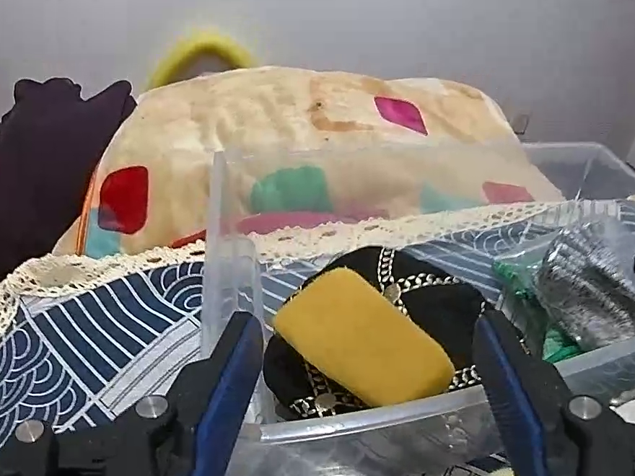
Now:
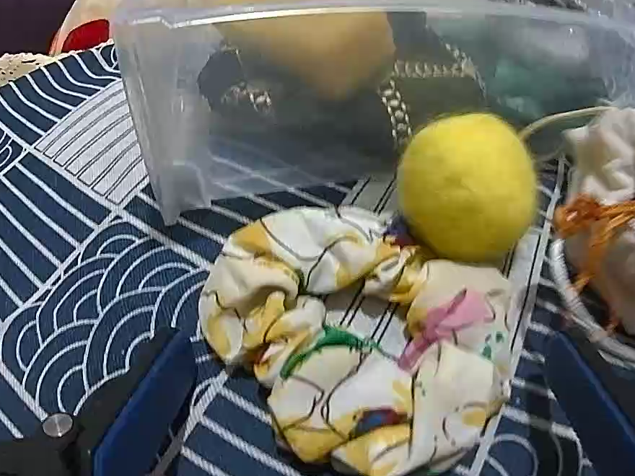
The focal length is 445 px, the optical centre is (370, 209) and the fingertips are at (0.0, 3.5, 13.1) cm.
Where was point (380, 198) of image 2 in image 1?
out of view
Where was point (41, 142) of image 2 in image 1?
[106, 395]
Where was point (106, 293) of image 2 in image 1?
out of view
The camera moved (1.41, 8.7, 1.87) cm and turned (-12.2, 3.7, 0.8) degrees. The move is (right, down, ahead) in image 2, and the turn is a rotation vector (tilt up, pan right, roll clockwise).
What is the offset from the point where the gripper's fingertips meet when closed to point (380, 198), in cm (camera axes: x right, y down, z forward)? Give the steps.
Match in image 1: out of view, so can't triangulate
Depth by eye ≈ 16.3 cm
Right of the camera = (x - centre x) × depth / focal length = (380 - 370) × 16.3 / 445 = 0.4 cm
Down from the camera = (y - centre y) × depth / focal length = (198 - 209) × 16.3 / 445 = -0.4 cm
From the fingertips = (right, down, depth) - fingertips = (0.4, -0.4, 16.3) - (0.0, 3.5, 13.1) = (0.4, -3.9, 3.2) cm
Between the fingers? no
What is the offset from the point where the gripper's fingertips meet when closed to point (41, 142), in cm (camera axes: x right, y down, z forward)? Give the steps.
Match in image 1: (106, 395)
Lens distortion: too large to triangulate
Depth by eye ≈ 16.7 cm
Right of the camera ≈ -15.6 cm
Down from the camera ≈ -3.2 cm
From the fingertips = (right, down, depth) - fingertips = (-15.6, -3.2, 16.7) - (0.0, 3.5, 13.1) = (-15.6, -6.7, 3.6) cm
Between the fingers? no
